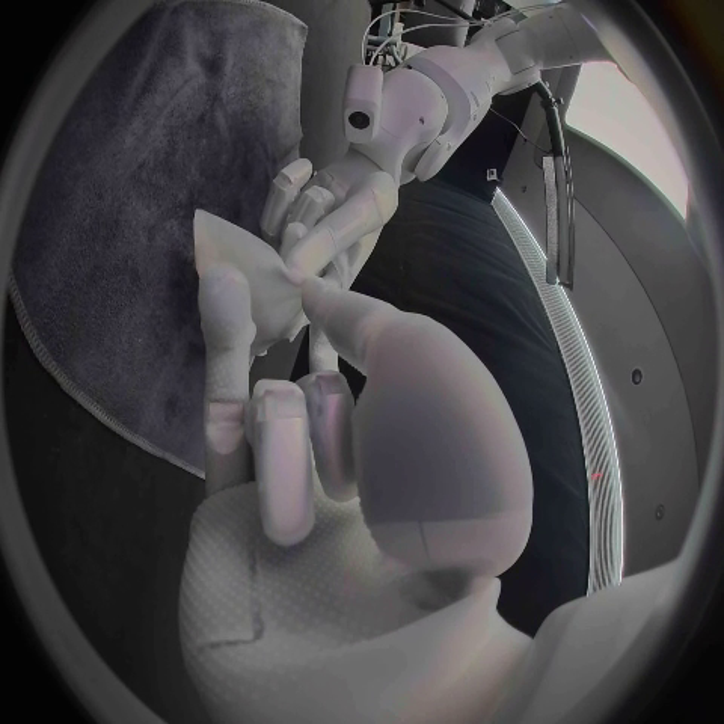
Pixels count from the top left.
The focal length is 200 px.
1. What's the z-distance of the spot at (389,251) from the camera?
about 127.7 cm
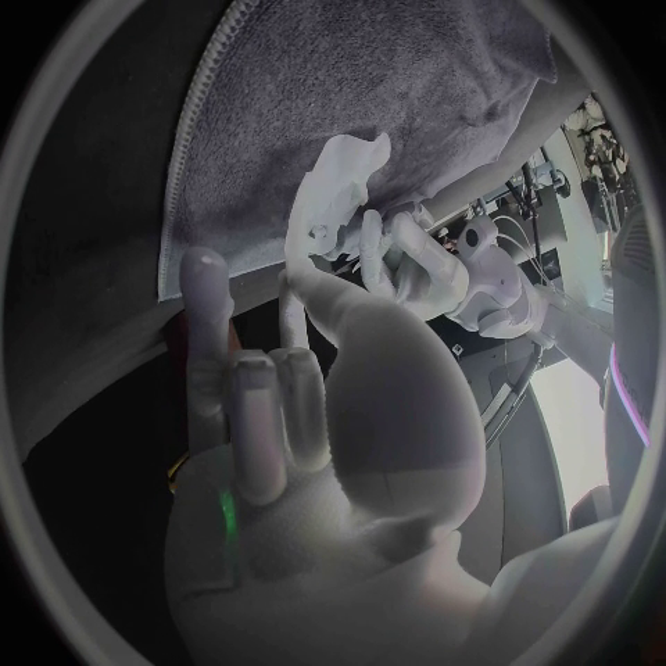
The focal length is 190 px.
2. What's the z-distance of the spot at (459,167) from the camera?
about 17.6 cm
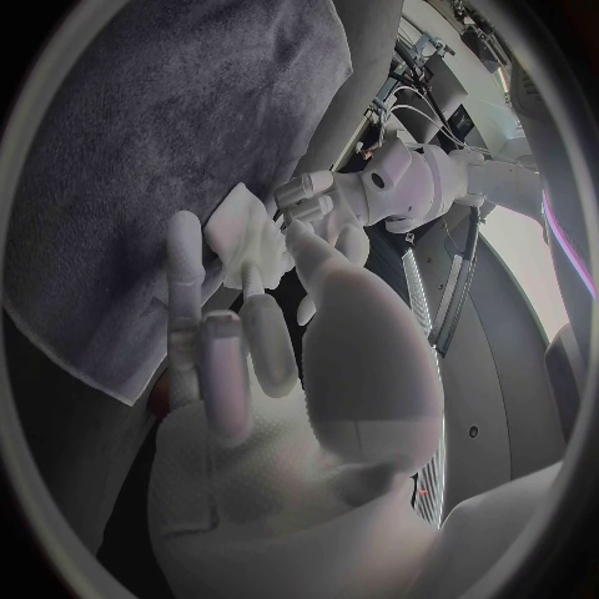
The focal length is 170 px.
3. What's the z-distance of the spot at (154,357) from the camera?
about 14.6 cm
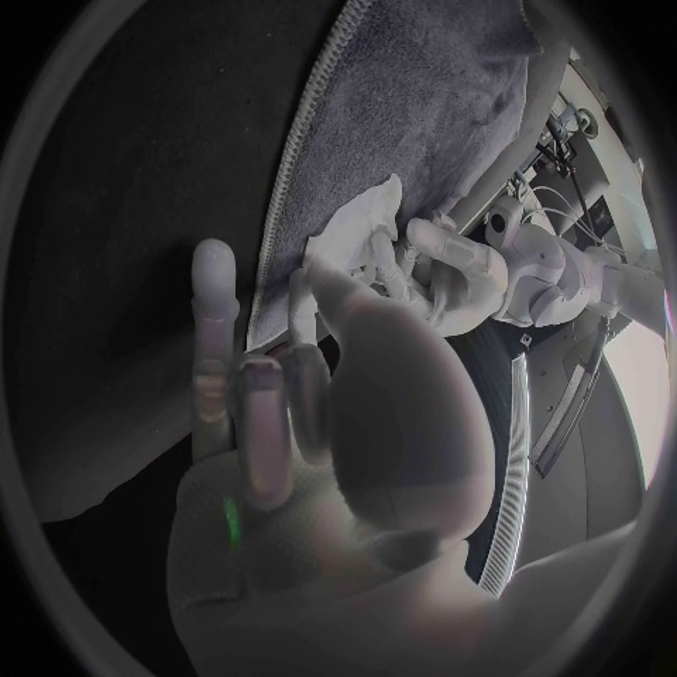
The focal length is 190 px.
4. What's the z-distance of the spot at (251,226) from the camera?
about 7.8 cm
